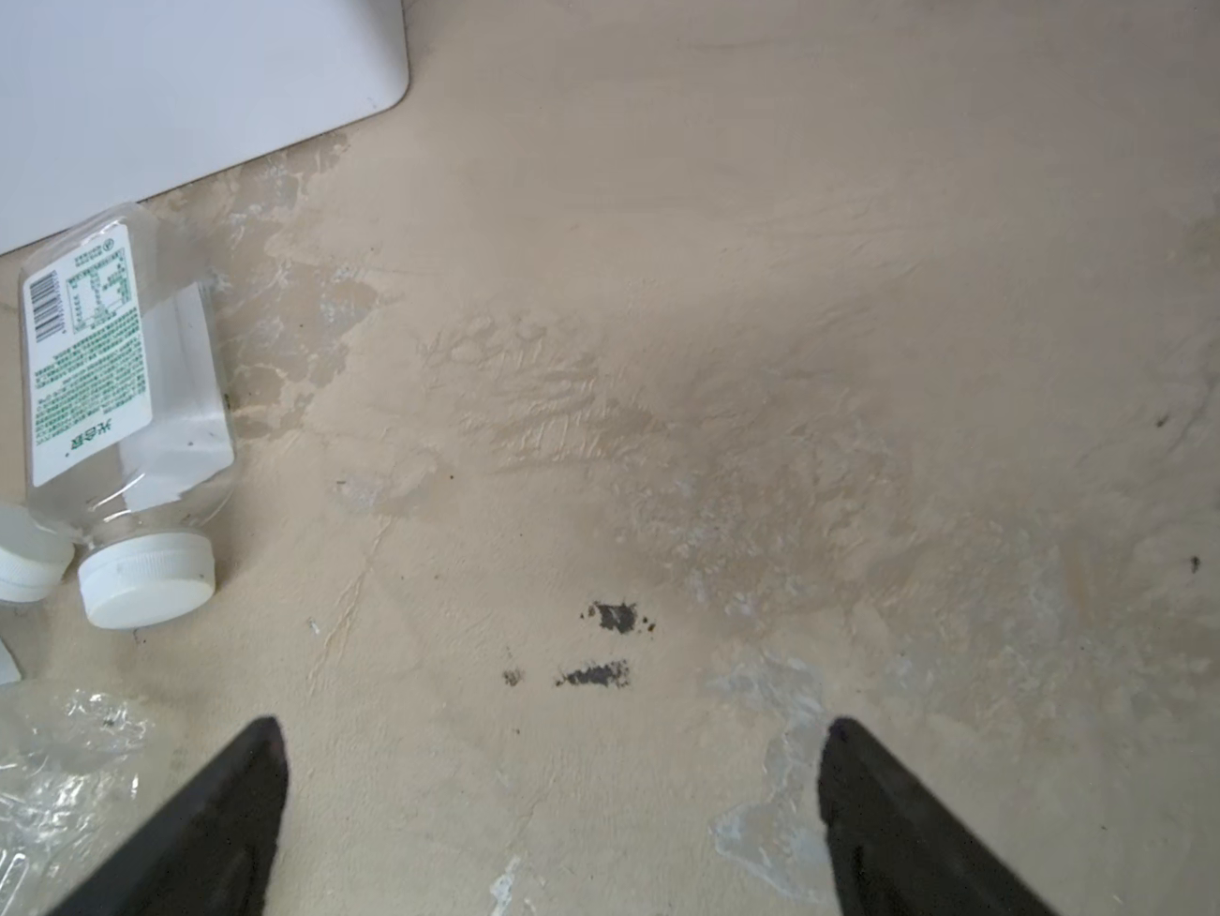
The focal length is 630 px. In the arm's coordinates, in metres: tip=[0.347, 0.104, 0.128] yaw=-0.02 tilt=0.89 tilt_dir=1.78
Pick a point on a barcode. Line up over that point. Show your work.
Barcode: at (49, 300)
Where the gripper would land: (644, 733)
Error right in the image ~ -0.226 m
Error up in the image ~ 0.149 m
Image right, in the arm's axes = (cos(yaw), sin(yaw)) = (cos(-0.02), sin(-0.02)) = (1.000, -0.020)
Image up, in the arm's axes = (-sin(yaw), cos(yaw)) = (0.020, 1.000)
Move = error right * image right + error up * image up = -0.226 * (1.000, -0.020) + 0.149 * (0.020, 1.000) = (-0.223, 0.154) m
Target = tip + move = (0.347, 0.104) + (-0.223, 0.154) = (0.124, 0.258) m
Length of the move = sqrt((-0.223)**2 + 0.154**2) = 0.271 m
Lined up before moving (within 0.02 m)? 0.271 >= 0.02, so no
